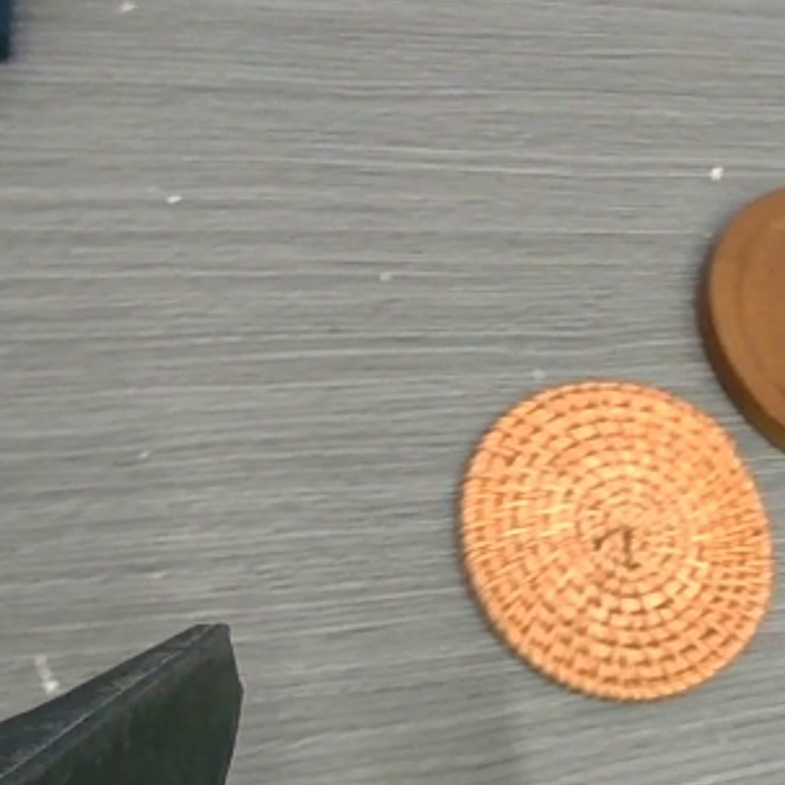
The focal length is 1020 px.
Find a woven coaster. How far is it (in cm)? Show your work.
Position in the image: (612, 516)
Edges: (617, 384), (617, 698)
Size in the image = 698 - 384 = 314 px
Real size ~ 9.7 cm
Distance = focal length * real size / size in the image = 1020 * 9.7 / 314 = 31.5 cm
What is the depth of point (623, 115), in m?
0.359
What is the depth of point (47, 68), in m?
0.304
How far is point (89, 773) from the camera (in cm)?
10.1
